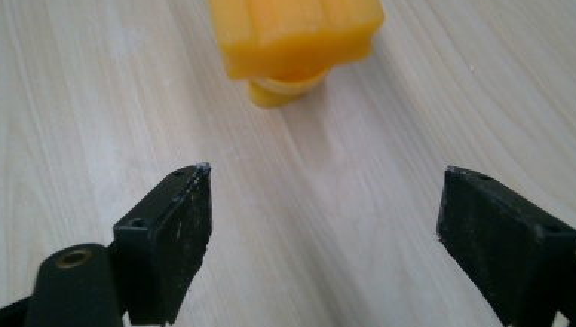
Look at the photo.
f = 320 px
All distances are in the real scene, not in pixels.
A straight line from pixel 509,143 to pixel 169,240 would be 222 millimetres long.
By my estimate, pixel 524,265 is 65 millimetres from the camera.
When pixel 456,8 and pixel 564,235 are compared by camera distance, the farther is pixel 456,8.
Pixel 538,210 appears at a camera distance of 69 millimetres.
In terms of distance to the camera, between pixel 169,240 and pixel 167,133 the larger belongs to pixel 167,133.
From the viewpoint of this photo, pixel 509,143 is 208 millimetres away.
